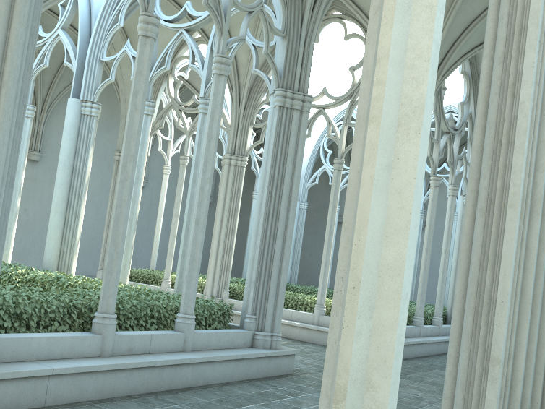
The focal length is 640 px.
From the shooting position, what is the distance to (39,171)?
20.7 m

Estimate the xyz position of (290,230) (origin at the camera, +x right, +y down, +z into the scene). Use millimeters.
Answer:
(267, 381, 9215)

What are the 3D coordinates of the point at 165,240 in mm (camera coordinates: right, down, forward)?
(-4236, 1423, 25518)

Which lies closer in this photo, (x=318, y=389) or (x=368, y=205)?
(x=368, y=205)

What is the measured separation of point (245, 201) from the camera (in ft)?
97.4

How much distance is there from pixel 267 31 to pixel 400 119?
779 cm

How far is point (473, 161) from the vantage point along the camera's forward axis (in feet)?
10.3

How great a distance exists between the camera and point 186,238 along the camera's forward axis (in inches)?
404

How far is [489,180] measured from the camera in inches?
118

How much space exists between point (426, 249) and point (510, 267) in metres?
12.1

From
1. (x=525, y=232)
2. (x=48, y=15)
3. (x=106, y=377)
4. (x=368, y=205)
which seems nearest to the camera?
(x=368, y=205)

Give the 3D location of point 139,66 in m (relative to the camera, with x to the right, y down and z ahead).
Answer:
(-1.44, -1.49, 7.06)

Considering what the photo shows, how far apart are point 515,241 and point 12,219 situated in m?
11.9

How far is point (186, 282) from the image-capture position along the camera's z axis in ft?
25.9

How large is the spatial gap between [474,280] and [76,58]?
35.2 ft

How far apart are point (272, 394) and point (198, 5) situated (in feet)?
34.7

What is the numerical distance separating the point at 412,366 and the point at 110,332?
22.6 ft

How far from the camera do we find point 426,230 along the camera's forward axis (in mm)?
14594

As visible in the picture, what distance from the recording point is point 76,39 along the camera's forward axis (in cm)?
1985

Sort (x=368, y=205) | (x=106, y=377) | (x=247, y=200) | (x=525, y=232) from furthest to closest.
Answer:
(x=247, y=200) → (x=106, y=377) → (x=525, y=232) → (x=368, y=205)

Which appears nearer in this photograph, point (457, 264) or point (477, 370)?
point (477, 370)

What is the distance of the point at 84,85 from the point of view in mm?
11956
